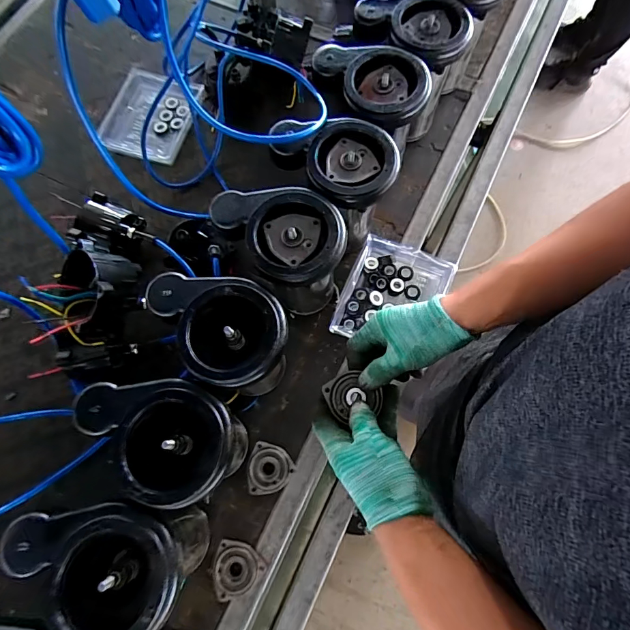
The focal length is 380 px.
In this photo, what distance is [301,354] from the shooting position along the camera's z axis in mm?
585

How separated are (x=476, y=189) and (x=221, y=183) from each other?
45.1 cm

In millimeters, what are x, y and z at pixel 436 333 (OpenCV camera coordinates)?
(121, 19, 381)

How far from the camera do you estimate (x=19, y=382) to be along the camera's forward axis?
586 millimetres

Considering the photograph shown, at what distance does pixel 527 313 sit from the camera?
1.257ft

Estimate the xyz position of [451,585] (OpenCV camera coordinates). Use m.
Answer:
(0.110, 0.219, 0.309)

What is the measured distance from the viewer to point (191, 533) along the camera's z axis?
1.550 ft

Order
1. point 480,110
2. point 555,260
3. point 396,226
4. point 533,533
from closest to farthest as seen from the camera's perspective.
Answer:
point 533,533, point 555,260, point 396,226, point 480,110

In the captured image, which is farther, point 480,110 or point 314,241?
point 480,110

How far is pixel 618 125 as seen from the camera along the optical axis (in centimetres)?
160.8

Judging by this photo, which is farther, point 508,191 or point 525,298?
point 508,191

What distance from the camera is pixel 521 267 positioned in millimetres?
372

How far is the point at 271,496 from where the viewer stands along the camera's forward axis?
0.533 m

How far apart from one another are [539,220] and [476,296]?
1.424 metres

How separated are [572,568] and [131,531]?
0.356 m

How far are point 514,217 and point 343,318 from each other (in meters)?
1.263

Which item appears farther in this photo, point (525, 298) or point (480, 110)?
point (480, 110)

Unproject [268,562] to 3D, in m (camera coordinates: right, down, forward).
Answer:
(-0.062, 0.328, 0.505)

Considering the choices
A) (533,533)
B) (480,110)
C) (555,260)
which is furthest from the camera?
(480,110)

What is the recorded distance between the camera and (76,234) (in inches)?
21.91

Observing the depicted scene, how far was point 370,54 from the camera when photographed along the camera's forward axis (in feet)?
1.684

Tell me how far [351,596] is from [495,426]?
1.158 meters

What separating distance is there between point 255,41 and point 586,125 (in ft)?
5.347
